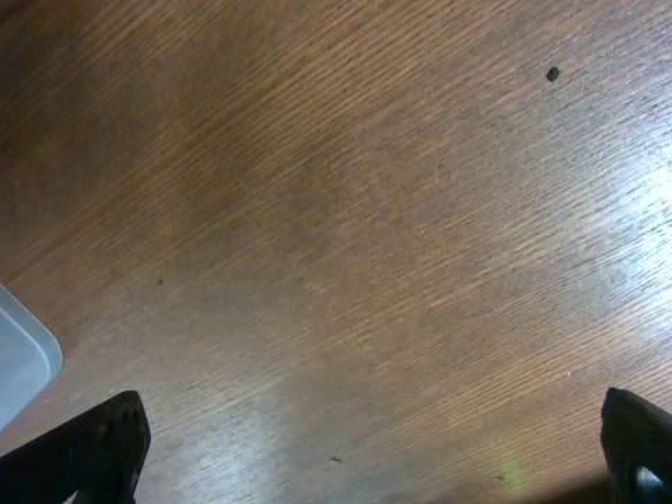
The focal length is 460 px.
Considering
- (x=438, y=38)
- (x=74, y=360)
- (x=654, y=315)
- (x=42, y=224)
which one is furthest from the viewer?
(x=74, y=360)

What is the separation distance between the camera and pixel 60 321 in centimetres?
22.2

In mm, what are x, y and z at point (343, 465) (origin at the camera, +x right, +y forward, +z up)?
(4, 229, -108)

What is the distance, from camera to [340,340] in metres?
0.20

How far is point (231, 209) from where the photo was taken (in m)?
0.19

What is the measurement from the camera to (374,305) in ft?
0.64

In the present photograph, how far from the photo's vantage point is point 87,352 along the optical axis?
22.7 centimetres

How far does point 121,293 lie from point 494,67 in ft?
0.60

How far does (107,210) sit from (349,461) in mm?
163

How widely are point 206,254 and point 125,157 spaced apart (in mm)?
50

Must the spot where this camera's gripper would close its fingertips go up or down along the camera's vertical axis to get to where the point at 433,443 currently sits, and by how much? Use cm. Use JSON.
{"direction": "down", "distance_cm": 5.8}

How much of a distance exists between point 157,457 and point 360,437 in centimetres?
11.0

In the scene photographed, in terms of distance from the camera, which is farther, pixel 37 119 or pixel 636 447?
pixel 37 119

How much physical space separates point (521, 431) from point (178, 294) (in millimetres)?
170

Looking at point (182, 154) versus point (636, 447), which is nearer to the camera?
point (636, 447)

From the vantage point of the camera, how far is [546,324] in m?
0.19

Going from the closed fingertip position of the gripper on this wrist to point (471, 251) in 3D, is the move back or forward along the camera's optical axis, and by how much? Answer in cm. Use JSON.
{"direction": "forward", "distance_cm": 8.6}

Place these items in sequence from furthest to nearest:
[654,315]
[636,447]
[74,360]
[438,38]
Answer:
[74,360] > [654,315] > [438,38] > [636,447]

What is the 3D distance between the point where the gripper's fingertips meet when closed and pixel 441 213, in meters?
0.10

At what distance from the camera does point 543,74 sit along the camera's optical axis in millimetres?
155

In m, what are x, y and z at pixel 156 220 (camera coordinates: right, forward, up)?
(-0.076, 0.196, 0.013)

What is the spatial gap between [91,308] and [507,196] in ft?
0.63

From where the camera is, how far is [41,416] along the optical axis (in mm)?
246

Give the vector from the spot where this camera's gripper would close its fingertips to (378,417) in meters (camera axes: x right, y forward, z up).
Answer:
(0.015, 0.121, -0.045)

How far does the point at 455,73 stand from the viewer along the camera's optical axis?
15.9 centimetres

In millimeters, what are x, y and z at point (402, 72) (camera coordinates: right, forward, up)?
(24, 162, 65)

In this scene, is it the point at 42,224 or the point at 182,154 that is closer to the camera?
the point at 182,154
